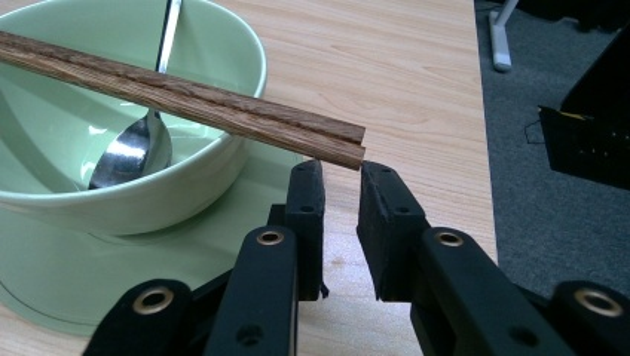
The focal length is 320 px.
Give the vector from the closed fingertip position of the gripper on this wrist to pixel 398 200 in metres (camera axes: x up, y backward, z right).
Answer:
(0.001, 0.032, 0.012)

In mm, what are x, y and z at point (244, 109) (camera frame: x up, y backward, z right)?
(19, -87, -19)

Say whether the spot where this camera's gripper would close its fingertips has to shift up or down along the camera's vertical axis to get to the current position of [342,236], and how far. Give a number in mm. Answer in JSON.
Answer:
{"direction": "down", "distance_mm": 24}

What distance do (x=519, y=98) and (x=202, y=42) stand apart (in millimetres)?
1457

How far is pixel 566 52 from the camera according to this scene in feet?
5.00

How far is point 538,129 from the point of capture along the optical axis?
3.930ft

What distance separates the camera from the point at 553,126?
1.19m

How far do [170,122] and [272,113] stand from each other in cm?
12.8

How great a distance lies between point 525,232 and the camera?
94.5 centimetres

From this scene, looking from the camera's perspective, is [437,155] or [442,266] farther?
[437,155]

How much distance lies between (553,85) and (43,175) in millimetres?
1719

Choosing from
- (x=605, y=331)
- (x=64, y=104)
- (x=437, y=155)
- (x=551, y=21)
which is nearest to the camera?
(x=605, y=331)

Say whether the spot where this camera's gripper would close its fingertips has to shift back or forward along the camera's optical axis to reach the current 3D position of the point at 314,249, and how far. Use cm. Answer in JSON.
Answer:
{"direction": "back", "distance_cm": 3.5}

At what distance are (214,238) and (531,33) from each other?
199.2 cm

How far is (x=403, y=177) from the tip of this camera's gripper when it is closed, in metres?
0.09

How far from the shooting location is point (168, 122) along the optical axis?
19.0 centimetres

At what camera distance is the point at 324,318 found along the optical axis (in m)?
0.14

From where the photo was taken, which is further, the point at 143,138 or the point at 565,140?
the point at 565,140

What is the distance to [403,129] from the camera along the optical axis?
8.42 inches

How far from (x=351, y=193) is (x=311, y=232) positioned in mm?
107

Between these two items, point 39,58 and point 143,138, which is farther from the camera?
point 143,138

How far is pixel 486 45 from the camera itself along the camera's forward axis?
1.51m

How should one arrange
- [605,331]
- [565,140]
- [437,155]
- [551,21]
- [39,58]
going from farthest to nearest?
[551,21] → [565,140] → [437,155] → [39,58] → [605,331]

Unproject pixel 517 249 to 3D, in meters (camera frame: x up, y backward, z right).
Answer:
(-0.205, -0.910, 0.577)

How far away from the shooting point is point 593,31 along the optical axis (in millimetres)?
1662

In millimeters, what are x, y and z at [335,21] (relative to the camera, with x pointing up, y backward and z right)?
(140, -287, 18)
